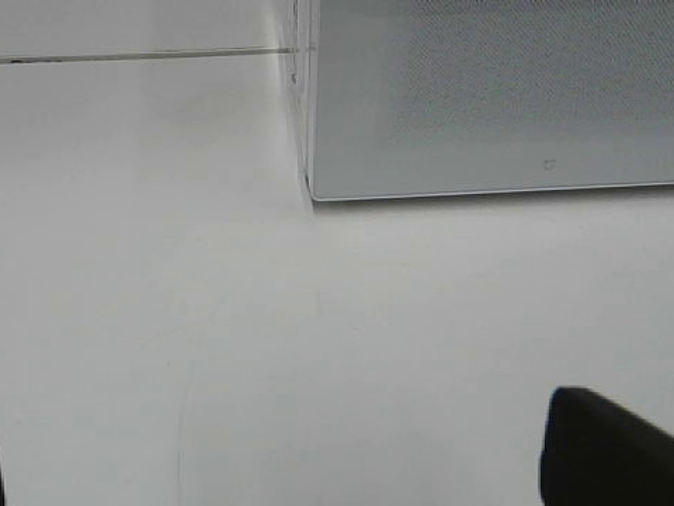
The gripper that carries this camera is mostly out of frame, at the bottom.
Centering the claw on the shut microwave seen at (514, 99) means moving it 6.7 inches to the right and 1.4 inches up.
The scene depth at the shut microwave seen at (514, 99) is 18.6 inches.
